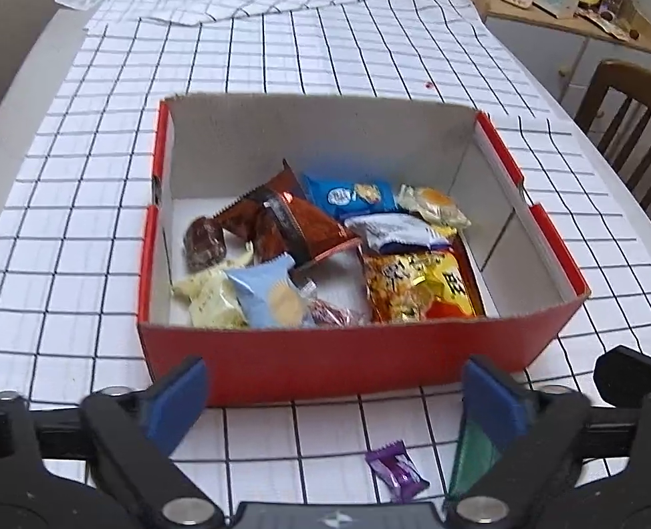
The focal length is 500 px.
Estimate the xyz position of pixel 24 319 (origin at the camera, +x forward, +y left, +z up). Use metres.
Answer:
(0.337, 0.233, -0.044)

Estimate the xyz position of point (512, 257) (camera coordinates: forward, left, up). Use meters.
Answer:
(0.384, -0.150, 0.005)

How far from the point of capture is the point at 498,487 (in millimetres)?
66

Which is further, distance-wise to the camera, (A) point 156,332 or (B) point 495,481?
(A) point 156,332

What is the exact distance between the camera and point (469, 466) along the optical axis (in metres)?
0.308

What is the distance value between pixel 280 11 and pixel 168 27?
0.190 meters

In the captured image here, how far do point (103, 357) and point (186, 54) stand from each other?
0.448 m

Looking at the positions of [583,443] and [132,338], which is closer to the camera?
[583,443]

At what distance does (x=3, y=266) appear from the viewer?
0.362 metres

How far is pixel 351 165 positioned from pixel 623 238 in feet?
1.084

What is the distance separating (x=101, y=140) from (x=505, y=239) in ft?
1.342

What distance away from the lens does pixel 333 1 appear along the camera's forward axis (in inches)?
31.51

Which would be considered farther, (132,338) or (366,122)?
(366,122)

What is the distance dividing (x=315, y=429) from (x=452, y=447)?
0.323ft

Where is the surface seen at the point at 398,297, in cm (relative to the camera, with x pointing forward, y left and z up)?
(33.7, -4.9, -2.2)

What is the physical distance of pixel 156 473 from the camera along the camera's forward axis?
2.76 inches

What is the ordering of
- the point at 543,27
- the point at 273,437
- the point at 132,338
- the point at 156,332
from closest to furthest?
the point at 156,332 → the point at 273,437 → the point at 132,338 → the point at 543,27

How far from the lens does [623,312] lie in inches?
17.12

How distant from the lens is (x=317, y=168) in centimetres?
44.3

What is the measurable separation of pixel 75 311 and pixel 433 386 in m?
0.277

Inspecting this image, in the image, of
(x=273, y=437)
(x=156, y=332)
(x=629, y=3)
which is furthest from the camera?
(x=629, y=3)

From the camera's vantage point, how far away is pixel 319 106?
0.396 metres

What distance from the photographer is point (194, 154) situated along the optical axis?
40.6 cm
